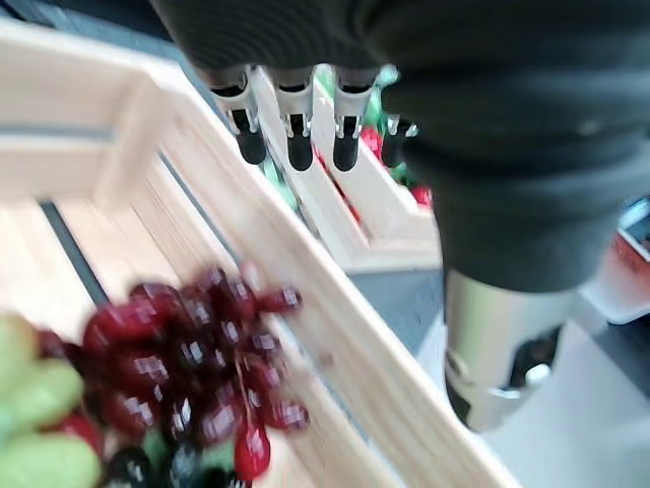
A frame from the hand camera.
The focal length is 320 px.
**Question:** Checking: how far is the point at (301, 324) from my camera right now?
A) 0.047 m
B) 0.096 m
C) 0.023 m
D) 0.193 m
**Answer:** D

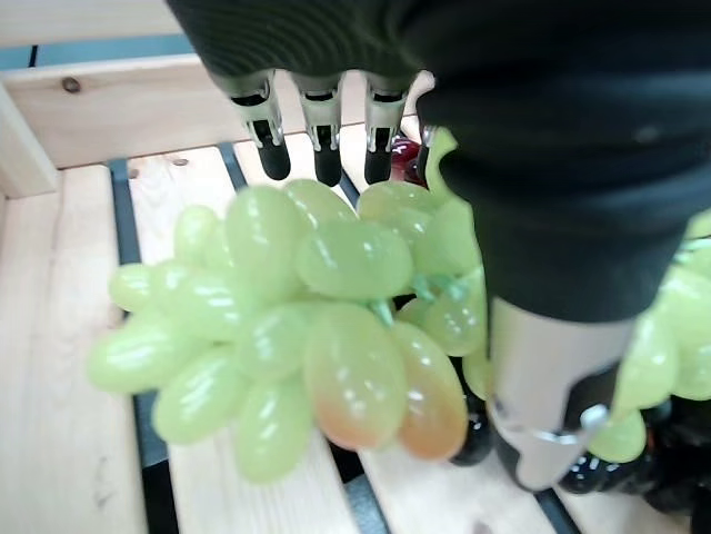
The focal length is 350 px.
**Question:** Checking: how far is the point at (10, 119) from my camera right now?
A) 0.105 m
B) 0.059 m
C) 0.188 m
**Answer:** C

